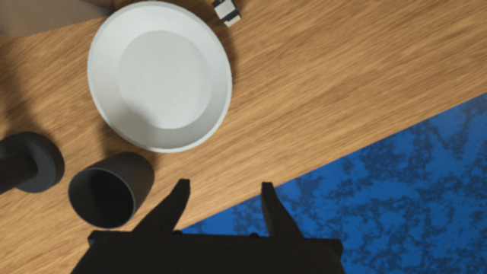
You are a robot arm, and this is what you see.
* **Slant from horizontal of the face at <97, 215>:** 88 degrees
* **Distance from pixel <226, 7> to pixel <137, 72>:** 0.149 m
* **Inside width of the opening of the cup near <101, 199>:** 0.080 m
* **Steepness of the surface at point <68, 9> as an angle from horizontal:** 90 degrees
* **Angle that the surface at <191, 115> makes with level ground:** 0 degrees
